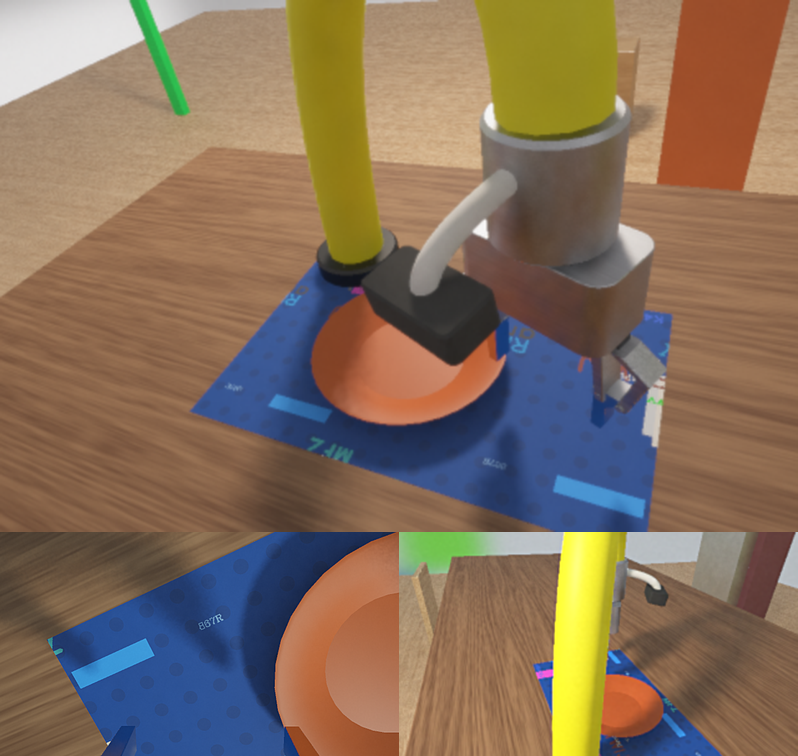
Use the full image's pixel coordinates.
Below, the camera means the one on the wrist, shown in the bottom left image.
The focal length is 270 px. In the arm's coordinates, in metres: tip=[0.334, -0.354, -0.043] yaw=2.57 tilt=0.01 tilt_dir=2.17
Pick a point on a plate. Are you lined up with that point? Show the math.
Plate: at (376, 651)
Going straight down, the gripper lands at: (208, 704)
Offset right in the picture ≈ 0.107 m
Offset up in the picture ≈ 0.039 m
Picture right, in the arm's axes = (cos(yaw), sin(yaw)) = (cos(2.57), sin(2.57)) = (-0.841, 0.541)
Picture up, in the arm's axes = (-sin(yaw), cos(yaw)) = (-0.541, -0.841)
Move = offset right · picture right + offset up · picture up = 0.107 · (-0.841, 0.541) + 0.039 · (-0.541, -0.841) = (-0.111, 0.025) m
New position = tip + move = (0.334, -0.354) + (-0.111, 0.025) = (0.223, -0.329) m
Distance to move = √((-0.111)² + 0.025²) = 0.114 m
Lined up (within 0.02 m)? 0.114 ≥ 0.02, so no
